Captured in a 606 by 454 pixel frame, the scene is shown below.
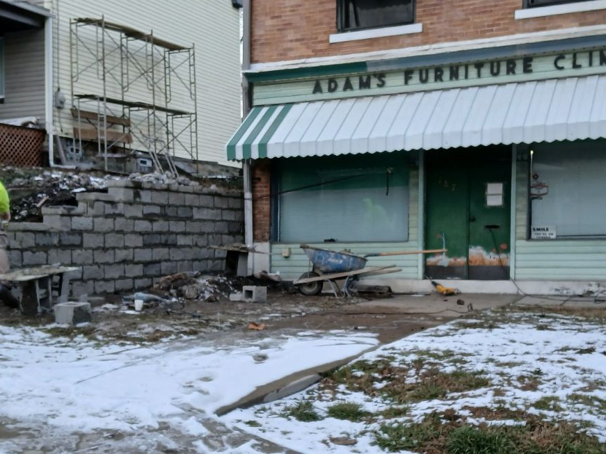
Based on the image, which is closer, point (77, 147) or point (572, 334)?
point (572, 334)

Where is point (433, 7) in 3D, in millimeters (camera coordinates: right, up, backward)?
(2109, 3535, -12827)

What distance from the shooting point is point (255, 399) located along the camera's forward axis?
18.4 ft

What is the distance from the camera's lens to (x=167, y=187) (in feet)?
41.2

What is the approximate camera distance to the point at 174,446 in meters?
4.66

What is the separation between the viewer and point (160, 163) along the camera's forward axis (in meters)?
19.9

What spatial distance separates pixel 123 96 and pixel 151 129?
1.86 meters

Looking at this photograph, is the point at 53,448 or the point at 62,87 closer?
the point at 53,448

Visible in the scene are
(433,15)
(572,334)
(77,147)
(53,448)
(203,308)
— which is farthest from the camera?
(77,147)

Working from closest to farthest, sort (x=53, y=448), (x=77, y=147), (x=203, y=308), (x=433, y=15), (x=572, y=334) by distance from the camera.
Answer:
1. (x=53, y=448)
2. (x=572, y=334)
3. (x=203, y=308)
4. (x=433, y=15)
5. (x=77, y=147)

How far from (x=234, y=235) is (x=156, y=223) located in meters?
2.30

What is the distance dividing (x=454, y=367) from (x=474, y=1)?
317 inches

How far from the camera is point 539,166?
12.2m

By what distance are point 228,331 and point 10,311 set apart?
8.73ft

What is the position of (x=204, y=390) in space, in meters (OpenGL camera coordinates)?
(-0.73, -1.22, -5.86)

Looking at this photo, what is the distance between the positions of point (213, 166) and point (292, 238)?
8538 mm

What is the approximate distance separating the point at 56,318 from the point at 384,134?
5845 mm

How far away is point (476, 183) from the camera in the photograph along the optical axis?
1279cm

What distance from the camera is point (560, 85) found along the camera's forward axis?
38.7 ft

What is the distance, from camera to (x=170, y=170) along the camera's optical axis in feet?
64.6

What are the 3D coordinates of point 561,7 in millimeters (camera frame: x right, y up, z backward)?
(3881, 3280, -11908)

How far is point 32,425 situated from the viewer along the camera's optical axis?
5.00 meters

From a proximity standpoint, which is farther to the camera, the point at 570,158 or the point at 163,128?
the point at 163,128
